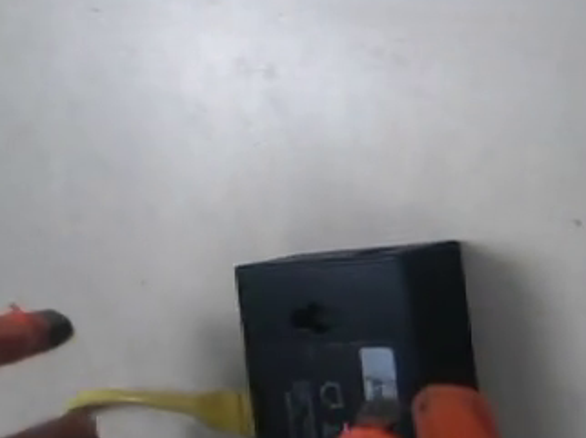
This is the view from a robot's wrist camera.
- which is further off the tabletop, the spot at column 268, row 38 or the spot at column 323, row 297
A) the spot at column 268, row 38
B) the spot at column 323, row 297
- B) the spot at column 323, row 297
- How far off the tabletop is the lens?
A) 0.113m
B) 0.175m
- B) 0.175m
